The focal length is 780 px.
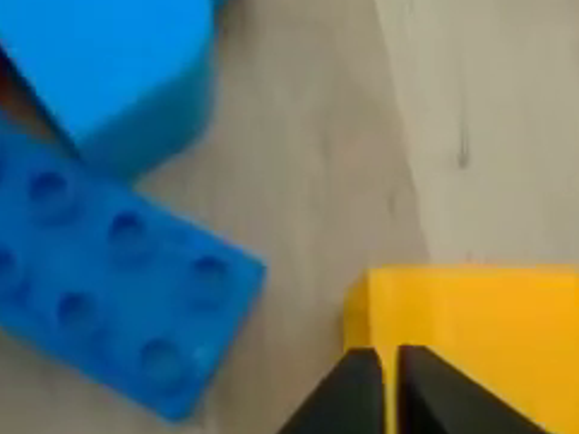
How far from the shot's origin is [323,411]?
0.082 meters

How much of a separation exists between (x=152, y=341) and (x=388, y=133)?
0.070m

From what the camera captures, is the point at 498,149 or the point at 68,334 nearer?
the point at 68,334

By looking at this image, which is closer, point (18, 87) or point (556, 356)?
point (556, 356)

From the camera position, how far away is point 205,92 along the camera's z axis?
151 mm

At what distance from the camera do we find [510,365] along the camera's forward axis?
0.406ft

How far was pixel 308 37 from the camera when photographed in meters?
0.174

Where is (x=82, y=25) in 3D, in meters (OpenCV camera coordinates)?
(-0.036, -0.033, 0.137)

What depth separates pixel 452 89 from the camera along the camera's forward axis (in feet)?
0.565

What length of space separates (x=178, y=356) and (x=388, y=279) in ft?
0.125

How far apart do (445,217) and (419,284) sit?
4.0 centimetres

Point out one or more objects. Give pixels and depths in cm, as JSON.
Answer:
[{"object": "yellow brick", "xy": [510, 358], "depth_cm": 12.4}, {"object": "blue brick", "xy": [68, 257], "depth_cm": 13.6}]

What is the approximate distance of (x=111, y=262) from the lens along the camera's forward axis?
0.136 metres

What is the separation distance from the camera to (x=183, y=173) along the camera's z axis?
0.163 metres

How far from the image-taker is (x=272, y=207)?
0.162m

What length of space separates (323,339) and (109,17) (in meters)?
0.072

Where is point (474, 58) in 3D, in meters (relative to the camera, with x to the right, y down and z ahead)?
(0.042, -0.035, 0.175)

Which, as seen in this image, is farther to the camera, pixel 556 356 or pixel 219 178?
pixel 219 178
